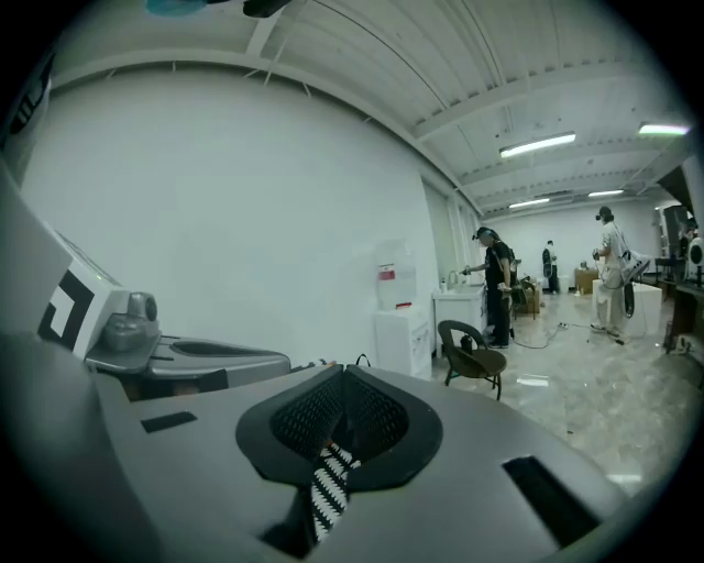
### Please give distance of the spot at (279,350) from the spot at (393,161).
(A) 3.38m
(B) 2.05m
B

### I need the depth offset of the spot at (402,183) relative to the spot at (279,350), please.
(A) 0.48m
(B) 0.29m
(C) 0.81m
C

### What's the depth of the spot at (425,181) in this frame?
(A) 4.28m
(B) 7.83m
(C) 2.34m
C

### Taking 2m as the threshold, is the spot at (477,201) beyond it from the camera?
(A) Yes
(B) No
A

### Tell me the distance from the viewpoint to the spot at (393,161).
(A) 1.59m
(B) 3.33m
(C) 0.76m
A

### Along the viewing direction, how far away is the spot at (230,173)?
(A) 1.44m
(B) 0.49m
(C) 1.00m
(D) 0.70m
D

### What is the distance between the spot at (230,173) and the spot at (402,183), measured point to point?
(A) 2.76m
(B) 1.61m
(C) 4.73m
B

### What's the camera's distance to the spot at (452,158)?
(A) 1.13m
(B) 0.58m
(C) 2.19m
C

